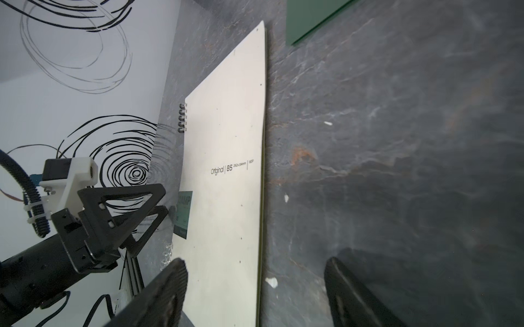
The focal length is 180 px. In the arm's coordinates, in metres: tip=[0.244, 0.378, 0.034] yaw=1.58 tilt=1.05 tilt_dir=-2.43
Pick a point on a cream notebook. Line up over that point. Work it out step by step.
Cream notebook: at (219, 207)
Spot straight below the gripper: (294, 258)
Offset right in the image ≈ -0.088 m
Offset up in the image ≈ 0.031 m
Image right, in the arm's axes = (cos(yaw), sin(yaw)) = (cos(1.58), sin(1.58)) = (-0.009, 1.000)
Image up, in the arm's axes = (-sin(yaw), cos(yaw)) = (-1.000, -0.009)
Move = offset right · image right + offset up · image up = -0.088 · (-0.009, 1.000) + 0.031 · (-1.000, -0.009) = (-0.030, -0.088) m
Target = tip + move = (0.244, 0.378) + (-0.030, -0.088) = (0.214, 0.290) m
Length of the move = √((-0.030)² + (-0.088)²) = 0.093 m
Lined up before moving (within 0.02 m)? 0.093 ≥ 0.02, so no
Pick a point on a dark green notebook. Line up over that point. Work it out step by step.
Dark green notebook: at (308, 12)
Spot straight below the gripper: (294, 258)
Offset right in the image ≈ 0.025 m
Offset up in the image ≈ 0.159 m
Image right, in the arm's axes = (cos(yaw), sin(yaw)) = (cos(1.58), sin(1.58)) = (-0.009, 1.000)
Image up, in the arm's axes = (-sin(yaw), cos(yaw)) = (-1.000, -0.009)
Move = offset right · image right + offset up · image up = 0.025 · (-0.009, 1.000) + 0.159 · (-1.000, -0.009) = (-0.159, 0.024) m
Target = tip + move = (0.244, 0.378) + (-0.159, 0.024) = (0.085, 0.402) m
Length of the move = √((-0.159)² + 0.024²) = 0.161 m
Lined up before moving (within 0.02 m)? 0.161 ≥ 0.02, so no
